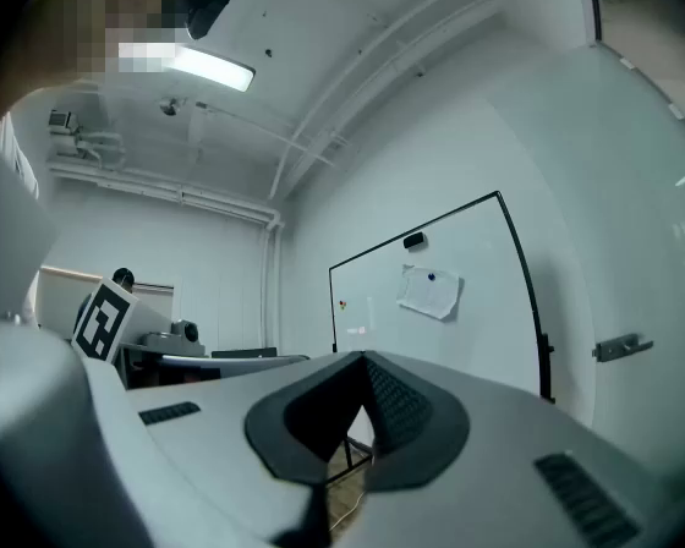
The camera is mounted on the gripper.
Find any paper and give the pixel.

(429, 292)

